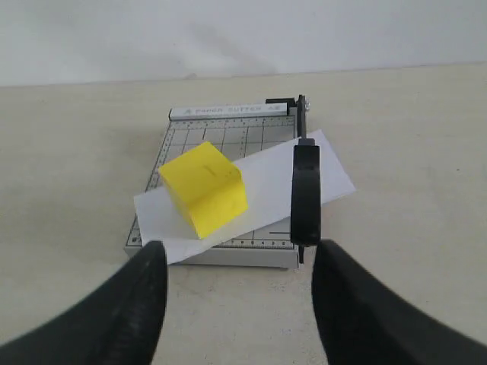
For the yellow cube, what's the left/right correction for the gripper?
A: left 3.3 cm B: right 3.3 cm
Answer: A
Is the target, the paper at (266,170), left or right of where the fingers are?
A: right B: left
Answer: A
How far to go forward till I'm level with the yellow cube?
A: 34.1 cm B: 21.8 cm
Answer: B
In the approach direction, what's the distance between the fingertips and the paper?
A: 29.2 cm B: 42.0 cm
Answer: A
